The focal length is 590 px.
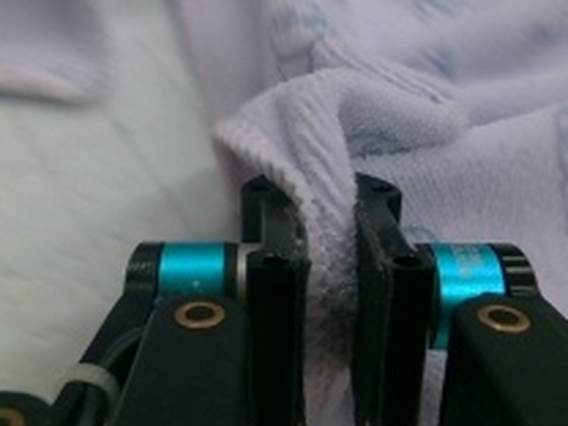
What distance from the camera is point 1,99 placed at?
0.134m

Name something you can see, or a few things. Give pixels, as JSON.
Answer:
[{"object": "cloth", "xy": [329, 140]}]

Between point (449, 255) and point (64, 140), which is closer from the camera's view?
point (449, 255)

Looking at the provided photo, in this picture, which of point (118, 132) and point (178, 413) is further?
point (118, 132)

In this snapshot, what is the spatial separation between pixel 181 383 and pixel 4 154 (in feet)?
0.291

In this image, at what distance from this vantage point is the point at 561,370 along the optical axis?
2.54 inches

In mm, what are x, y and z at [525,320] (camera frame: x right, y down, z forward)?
(29, 13, 73)

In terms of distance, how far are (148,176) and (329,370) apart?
0.064 m

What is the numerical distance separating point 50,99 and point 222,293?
0.082 metres

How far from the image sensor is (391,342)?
0.079 metres

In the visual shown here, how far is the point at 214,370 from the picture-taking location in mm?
62

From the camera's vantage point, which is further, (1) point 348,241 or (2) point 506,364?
(1) point 348,241

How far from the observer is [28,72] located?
13.9cm

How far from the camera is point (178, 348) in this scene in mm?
65

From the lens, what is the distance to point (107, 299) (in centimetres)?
11.4

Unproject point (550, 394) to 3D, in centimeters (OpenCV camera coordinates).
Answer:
(2.7, 1.8, 6.1)

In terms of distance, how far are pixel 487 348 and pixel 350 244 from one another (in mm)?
30

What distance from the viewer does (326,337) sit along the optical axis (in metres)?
0.091
